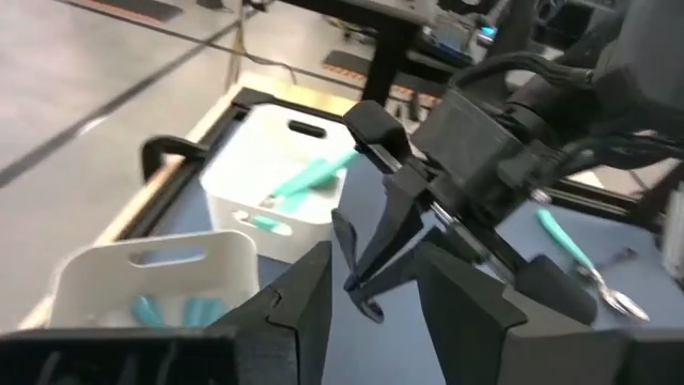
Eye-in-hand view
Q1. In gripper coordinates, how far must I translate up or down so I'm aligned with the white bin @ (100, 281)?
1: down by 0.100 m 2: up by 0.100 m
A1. 1

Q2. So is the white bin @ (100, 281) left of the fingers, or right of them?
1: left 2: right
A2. 1

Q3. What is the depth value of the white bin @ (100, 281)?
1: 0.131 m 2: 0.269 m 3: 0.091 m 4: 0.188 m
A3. 2

